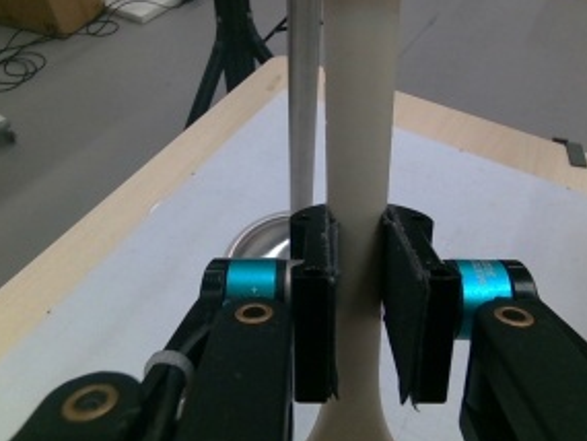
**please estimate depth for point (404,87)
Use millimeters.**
1707 millimeters

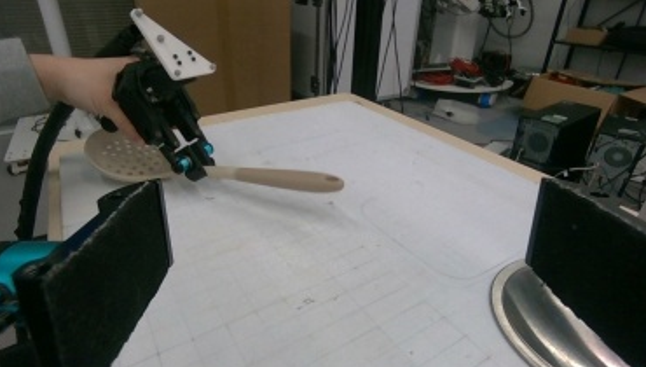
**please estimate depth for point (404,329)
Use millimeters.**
277 millimeters

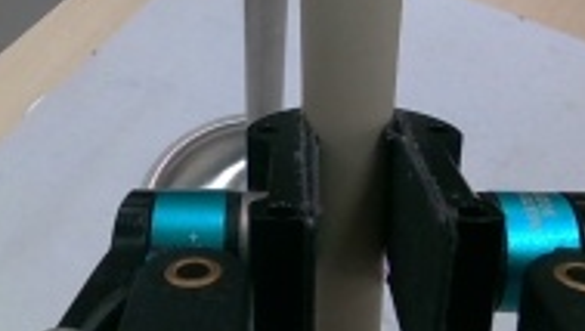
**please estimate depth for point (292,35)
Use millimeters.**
489 millimeters

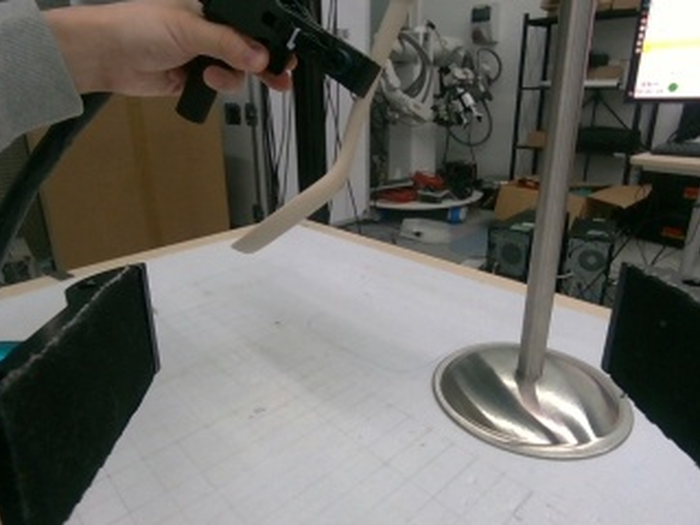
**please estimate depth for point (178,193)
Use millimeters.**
2162 millimeters

